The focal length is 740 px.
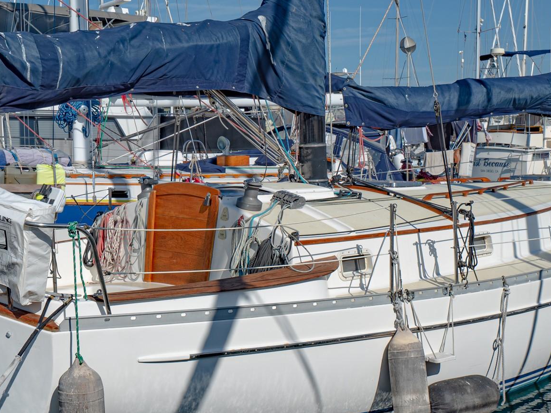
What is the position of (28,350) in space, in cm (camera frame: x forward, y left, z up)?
(480, 164, -96)

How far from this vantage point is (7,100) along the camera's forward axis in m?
5.14

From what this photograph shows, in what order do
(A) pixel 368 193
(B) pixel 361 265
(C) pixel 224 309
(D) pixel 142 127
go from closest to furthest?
(C) pixel 224 309
(B) pixel 361 265
(A) pixel 368 193
(D) pixel 142 127

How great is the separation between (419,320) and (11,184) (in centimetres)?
679

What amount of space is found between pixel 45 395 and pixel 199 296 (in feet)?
4.06

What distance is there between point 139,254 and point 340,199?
2.06m

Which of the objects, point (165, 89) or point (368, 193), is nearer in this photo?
point (165, 89)

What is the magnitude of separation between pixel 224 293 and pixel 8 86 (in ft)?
6.91

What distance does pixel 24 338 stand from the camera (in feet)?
15.7

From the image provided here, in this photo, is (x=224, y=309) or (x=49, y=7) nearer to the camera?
(x=224, y=309)

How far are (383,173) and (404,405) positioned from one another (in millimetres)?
10529

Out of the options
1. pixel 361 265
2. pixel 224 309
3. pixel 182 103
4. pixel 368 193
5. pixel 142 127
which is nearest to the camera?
pixel 224 309

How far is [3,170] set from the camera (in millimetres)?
11767

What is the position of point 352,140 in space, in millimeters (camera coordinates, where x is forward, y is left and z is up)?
(9950, -1018, 881)

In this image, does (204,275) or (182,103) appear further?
(182,103)

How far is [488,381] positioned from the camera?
643cm

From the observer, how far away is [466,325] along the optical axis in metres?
6.30

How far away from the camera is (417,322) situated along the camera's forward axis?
6024 millimetres

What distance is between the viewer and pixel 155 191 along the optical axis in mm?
6584

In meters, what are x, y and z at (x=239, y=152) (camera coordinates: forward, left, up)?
(20.62, 1.02, 1.50)

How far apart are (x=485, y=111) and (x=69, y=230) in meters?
5.29

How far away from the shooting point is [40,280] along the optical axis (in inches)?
187

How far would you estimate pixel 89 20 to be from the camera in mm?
12422
